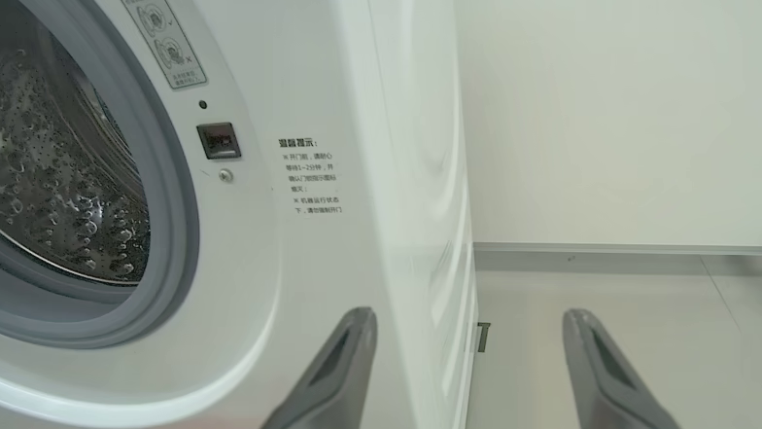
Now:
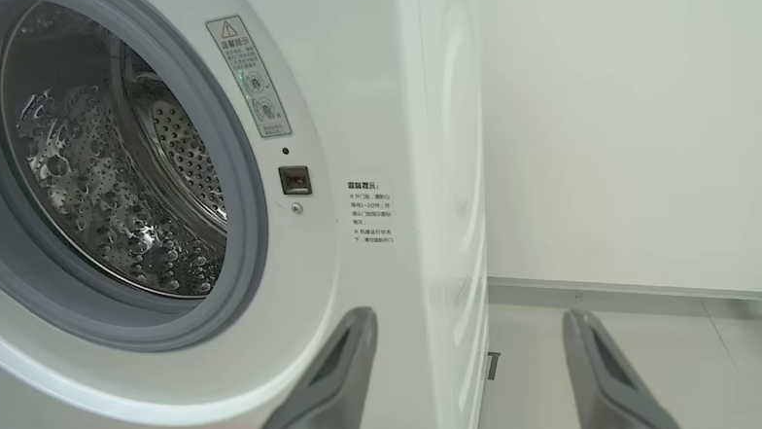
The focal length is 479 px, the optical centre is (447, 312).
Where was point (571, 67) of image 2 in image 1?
[554, 5]
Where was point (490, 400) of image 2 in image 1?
[480, 376]
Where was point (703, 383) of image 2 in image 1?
[704, 347]
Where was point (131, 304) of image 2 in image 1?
[67, 295]
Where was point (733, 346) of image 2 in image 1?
[735, 306]
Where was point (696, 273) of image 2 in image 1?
[695, 230]
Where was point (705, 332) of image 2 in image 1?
[705, 291]
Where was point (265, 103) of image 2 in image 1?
[171, 45]
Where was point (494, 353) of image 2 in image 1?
[483, 324]
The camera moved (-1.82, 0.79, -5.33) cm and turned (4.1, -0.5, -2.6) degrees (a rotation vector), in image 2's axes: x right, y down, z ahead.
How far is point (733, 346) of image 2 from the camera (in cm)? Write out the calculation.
In image 1: (735, 306)
Lens distortion: small
Without the rotation = (735, 306) rotated by (-4.1, 0.5, 2.6) degrees = (741, 354)
Parallax in x = 741 - 733 = 8 px, too small to triangulate
Depth ≈ 90.8 cm
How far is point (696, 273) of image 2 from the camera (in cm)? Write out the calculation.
In image 1: (695, 230)
Lens distortion: small
Without the rotation = (695, 230) rotated by (-4.1, 0.5, 2.6) degrees = (701, 276)
Parallax in x = 701 - 696 = 5 px, too small to triangulate
Depth ≈ 92.3 cm
